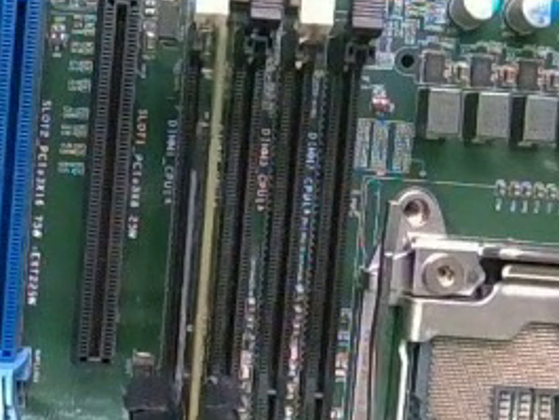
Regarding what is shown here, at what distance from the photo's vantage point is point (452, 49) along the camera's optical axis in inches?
7.40

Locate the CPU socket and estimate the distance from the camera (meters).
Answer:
(524,378), 0.195 meters

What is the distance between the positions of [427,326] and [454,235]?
2.1cm

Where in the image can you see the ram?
(205, 188)

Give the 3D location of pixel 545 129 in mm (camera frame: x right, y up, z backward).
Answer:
(55, 17, -186)

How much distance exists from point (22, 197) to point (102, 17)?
0.135 ft

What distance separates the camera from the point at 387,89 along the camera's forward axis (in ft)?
0.611

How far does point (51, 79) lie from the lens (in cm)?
17.2

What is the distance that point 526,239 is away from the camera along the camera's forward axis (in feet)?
0.640

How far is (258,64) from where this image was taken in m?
0.175

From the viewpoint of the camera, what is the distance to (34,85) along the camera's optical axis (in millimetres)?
166

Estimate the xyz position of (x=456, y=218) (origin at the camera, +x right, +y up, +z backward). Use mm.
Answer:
(38, -2, -191)

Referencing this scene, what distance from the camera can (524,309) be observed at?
191 millimetres

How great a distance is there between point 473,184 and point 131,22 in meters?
0.082

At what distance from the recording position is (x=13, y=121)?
167 mm

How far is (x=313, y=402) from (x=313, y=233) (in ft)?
0.119
